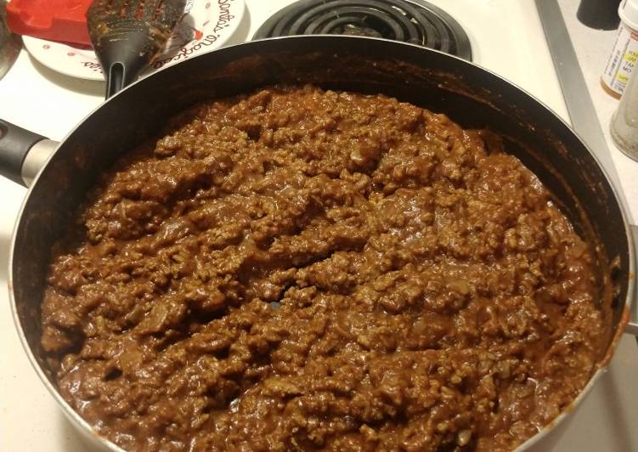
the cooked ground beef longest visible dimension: 27.5 cm.
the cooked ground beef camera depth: 44.7 cm.
